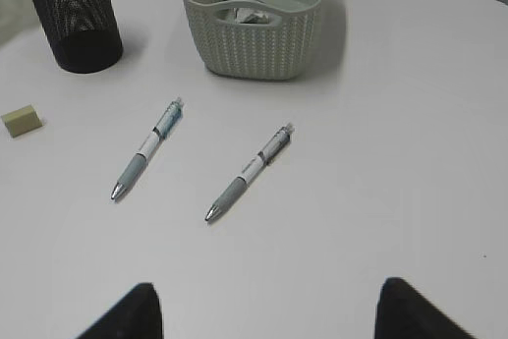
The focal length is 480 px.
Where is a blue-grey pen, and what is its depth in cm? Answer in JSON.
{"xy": [172, 113], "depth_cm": 50.3}
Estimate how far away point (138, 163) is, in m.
0.458
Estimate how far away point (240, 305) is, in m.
0.377
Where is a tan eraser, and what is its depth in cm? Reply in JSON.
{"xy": [20, 122], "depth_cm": 48.5}
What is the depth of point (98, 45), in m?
0.542
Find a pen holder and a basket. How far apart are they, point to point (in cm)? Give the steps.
Pen holder: at (81, 27), depth ~ 51.8 cm
Basket: at (272, 51), depth ~ 50.9 cm
Offset in the image plane ~ 20.6 cm
Depth offset = 51.8 - 50.9 = 0.9 cm
Straight-line distance = sqrt(offset in the image plane**2 + depth offset**2) = sqrt(20.6**2 + 0.9**2) = 20.6 cm
